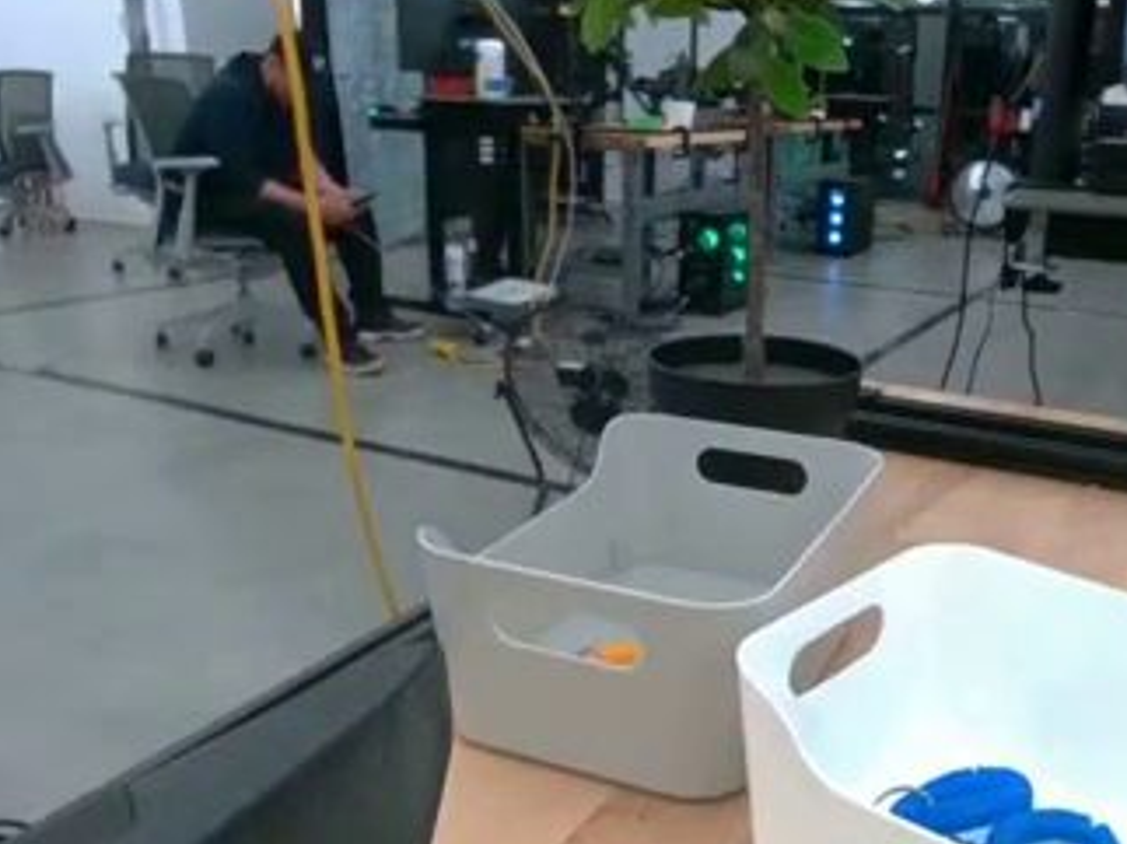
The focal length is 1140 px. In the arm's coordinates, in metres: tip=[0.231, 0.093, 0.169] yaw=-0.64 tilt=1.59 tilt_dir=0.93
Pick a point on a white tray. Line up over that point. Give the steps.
White tray: pixel (999, 628)
Where the gripper would land: below the image
Gap right in the image ≈ 0.081 m
Gap up in the image ≈ 0.239 m
Image right, in the arm's axes = (cos(yaw), sin(yaw)) = (cos(-0.64), sin(-0.64)) = (0.802, -0.597)
Image up, in the arm's axes = (-sin(yaw), cos(yaw)) = (0.597, 0.802)
Move = gap right * image right + gap up * image up = 0.081 * (0.802, -0.597) + 0.239 * (0.597, 0.802) = (0.208, 0.143) m
Target = tip + move = (0.231, 0.093) + (0.208, 0.143) = (0.439, 0.236) m
Distance to move = sqrt(0.208^2 + 0.143^2) = 0.252 m
Lined up before the move (within 0.02 m)? 0.252 >= 0.02, so no
